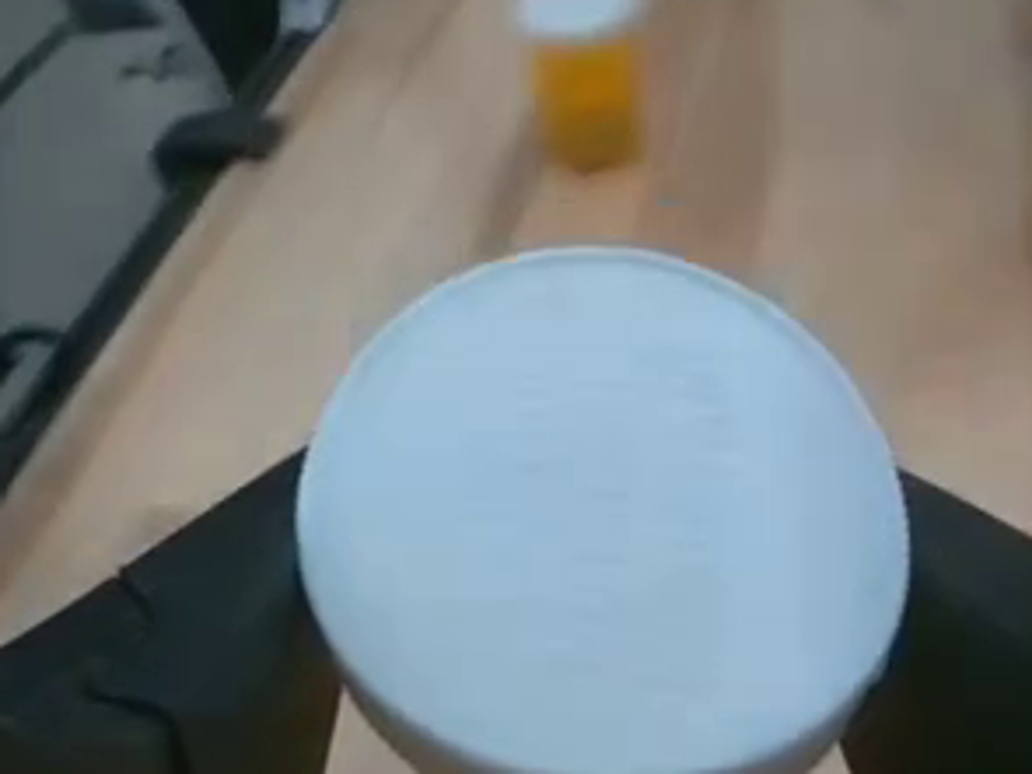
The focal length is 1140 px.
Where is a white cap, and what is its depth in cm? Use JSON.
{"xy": [606, 506], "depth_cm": 8.0}
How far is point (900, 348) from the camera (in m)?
0.356
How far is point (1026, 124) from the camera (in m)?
0.426
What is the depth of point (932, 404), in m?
0.337
